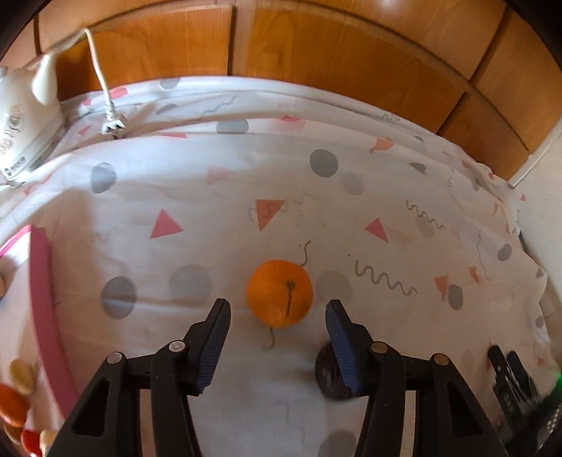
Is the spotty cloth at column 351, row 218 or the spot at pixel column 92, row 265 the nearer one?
the spot at pixel column 92, row 265
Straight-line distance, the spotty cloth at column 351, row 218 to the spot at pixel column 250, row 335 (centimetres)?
13.2 cm
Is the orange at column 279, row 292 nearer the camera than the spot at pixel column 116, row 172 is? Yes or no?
yes
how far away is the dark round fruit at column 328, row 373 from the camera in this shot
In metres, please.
0.105 m
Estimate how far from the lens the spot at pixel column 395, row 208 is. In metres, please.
0.215 m
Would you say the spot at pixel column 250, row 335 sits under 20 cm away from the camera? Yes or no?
yes
